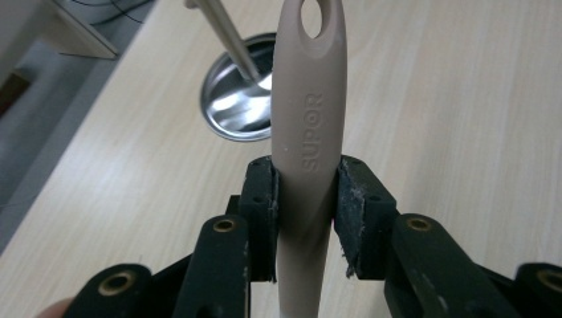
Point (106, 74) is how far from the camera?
Approximately 1.620 m
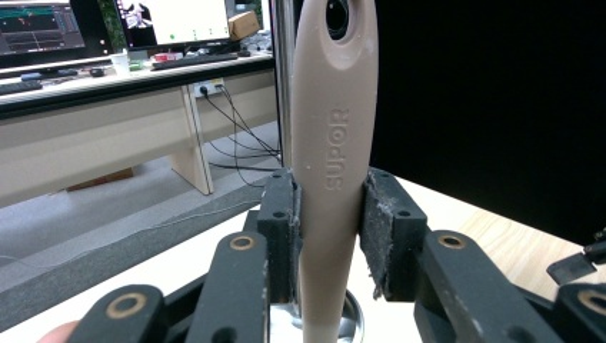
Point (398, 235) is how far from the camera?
Approximately 0.078 m
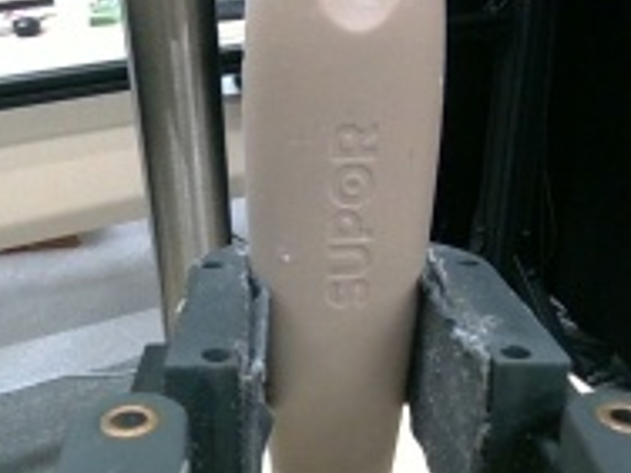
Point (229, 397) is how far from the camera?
Approximately 0.076 m
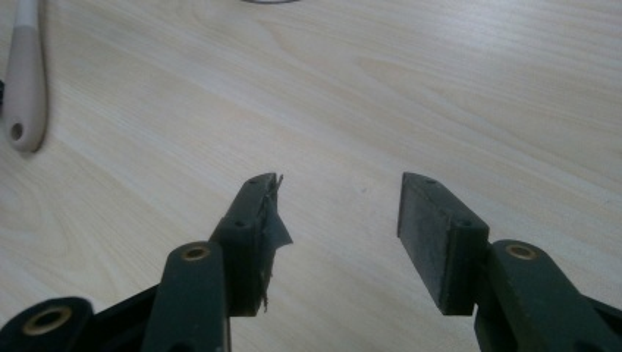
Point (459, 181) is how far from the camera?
Approximately 0.247 m
